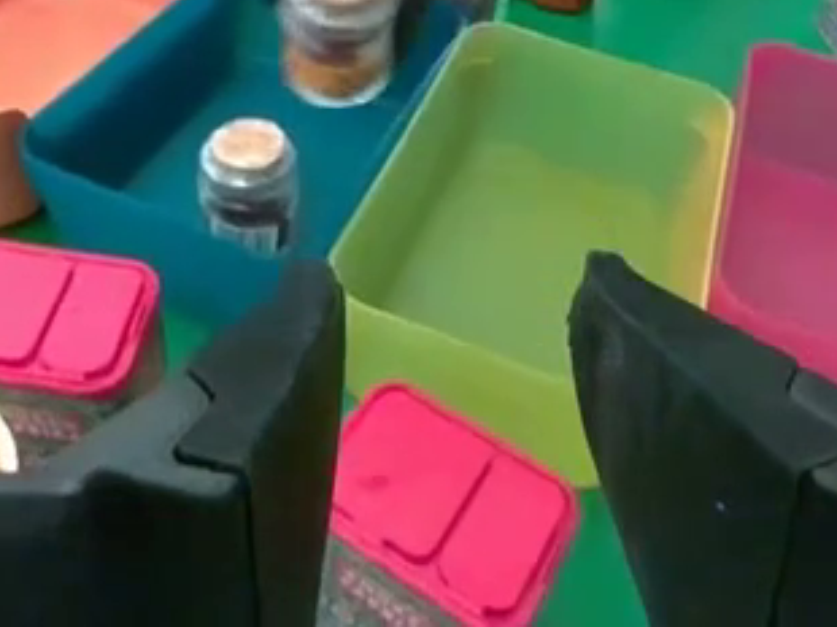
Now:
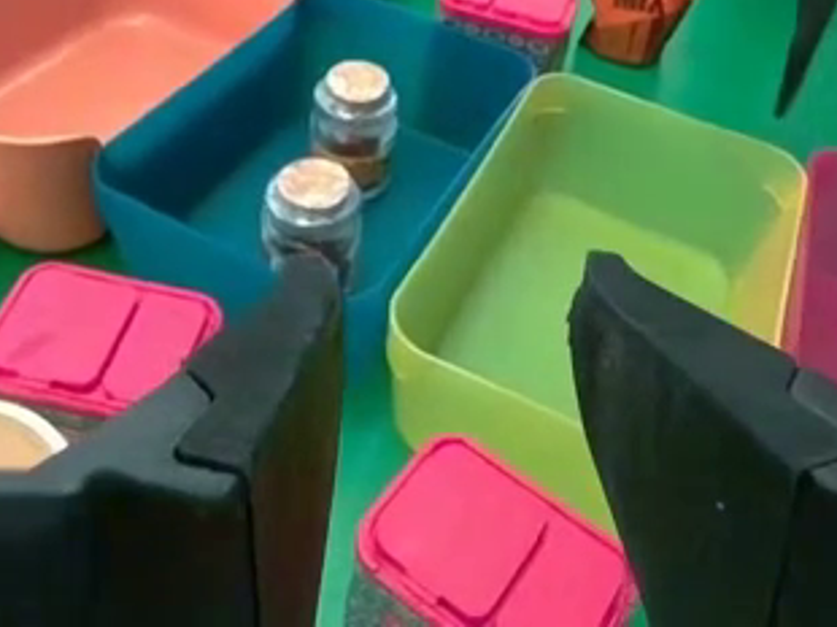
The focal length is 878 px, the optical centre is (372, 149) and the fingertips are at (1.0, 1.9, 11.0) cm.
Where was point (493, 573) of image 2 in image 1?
[436, 512]
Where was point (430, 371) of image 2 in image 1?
[372, 323]
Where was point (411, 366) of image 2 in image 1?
[354, 319]
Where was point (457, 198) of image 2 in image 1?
[392, 152]
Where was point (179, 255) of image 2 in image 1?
[115, 224]
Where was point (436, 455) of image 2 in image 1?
[377, 403]
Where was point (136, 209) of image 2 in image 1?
[69, 181]
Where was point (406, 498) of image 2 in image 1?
[351, 448]
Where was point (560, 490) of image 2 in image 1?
[500, 429]
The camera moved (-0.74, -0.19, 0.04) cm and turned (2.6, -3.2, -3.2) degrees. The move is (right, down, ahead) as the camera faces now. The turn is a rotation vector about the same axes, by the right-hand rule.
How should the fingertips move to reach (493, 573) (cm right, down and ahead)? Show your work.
In image 1: (436, 512)
Lens distortion: small
Without the rotation = (436, 512) rotated by (-2.6, 3.2, 3.2) degrees = (465, 566)
Shift in x = 465 − 493 = -28 px
Pixels from centre = 465 − 372 = 93 px
Depth = (focal length × move right − pixels from centre × move ahead) / shift = (878 × (-0.74) − 93 × 0.04) / (-28) = (-649.72 − 3.72) / (-28) = -653.44 / (-28) = 23.3 cm
Right of the camera = (x − centre x) × depth / focal length = (493 − 372) × 23.3 / 878 = 3.2 cm
Down from the camera = (y − centre y) × depth / focal length = (573 − 149) × 23.3 / 878 = 11.3 cm
From the fingertips = (right, down, depth) − fingertips = (3.2, 11.3, 23.3) − (1.0, 1.9, 11.0) = (2.2, 9.4, 12.3) cm
Between the fingers? no
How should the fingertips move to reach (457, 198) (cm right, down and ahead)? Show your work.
In image 1: (392, 152)
Lens distortion: small
Without the rotation = (392, 152) rotated by (-2.6, 3.2, 3.2) degrees = (440, 194)
Shift in x = 440 − 457 = -17 px
Pixels from centre = 440 − 372 = 68 px
Depth = (focal length × move right − pixels from centre × move ahead) / shift = (878 × (-0.74) − 68 × 0.04) / (-17) = (-649.72 − 2.72) / (-17) = -652.44 / (-17) = 38.4 cm
Right of the camera = (x − centre x) × depth / focal length = (457 − 372) × 38.4 / 878 = 3.7 cm
Down from the camera = (y − centre y) × depth / focal length = (198 − 149) × 38.4 / 878 = 2.1 cm
From the fingertips = (right, down, depth) − fingertips = (3.7, 2.1, 38.4) − (1.0, 1.9, 11.0) = (2.7, 0.2, 27.4) cm
Between the fingers? no
